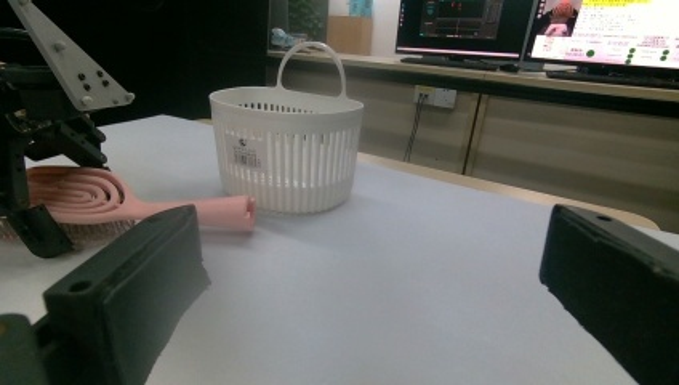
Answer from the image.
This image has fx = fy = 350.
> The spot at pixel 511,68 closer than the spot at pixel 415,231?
No.
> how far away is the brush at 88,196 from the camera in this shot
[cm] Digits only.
28.2
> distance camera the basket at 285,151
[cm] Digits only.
30.9
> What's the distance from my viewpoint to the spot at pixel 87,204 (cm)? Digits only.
27.5
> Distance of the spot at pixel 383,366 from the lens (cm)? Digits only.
19.0
